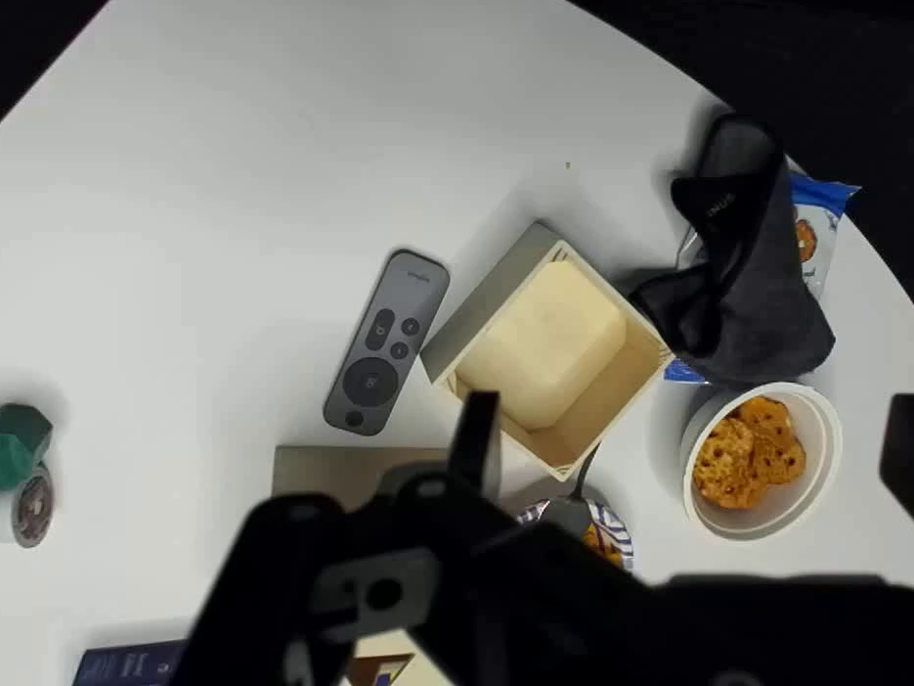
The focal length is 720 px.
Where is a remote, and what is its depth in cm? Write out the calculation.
Location: (387, 344)
Edges: (347, 432), (424, 256)
Size in pixels = √((424 - 347)² + (432 - 256)²) = 192 px
Actual size ≈ 14.4 cm
Depth = focal length · actual size / size in pixels = 720 · 14.4 / 192 = 54.0 cm
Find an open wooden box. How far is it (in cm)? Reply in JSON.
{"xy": [489, 300], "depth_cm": 50.7}
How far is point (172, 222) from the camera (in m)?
0.459
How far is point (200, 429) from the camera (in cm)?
50.7
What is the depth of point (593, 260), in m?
0.561
